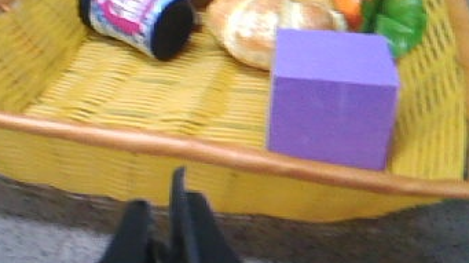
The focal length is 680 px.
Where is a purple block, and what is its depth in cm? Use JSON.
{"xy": [333, 79], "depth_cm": 33.1}
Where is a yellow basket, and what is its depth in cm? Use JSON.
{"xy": [35, 97], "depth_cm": 42.9}
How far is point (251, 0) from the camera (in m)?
0.464
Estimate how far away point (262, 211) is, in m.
0.325
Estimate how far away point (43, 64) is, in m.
0.454
